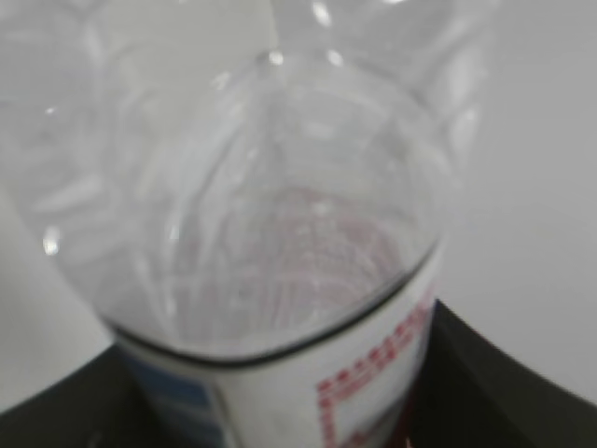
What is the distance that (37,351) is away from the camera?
0.747 ft

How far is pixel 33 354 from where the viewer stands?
22.5 centimetres

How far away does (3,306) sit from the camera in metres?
0.21

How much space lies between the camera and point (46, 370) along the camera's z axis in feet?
0.76

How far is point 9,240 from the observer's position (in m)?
0.22
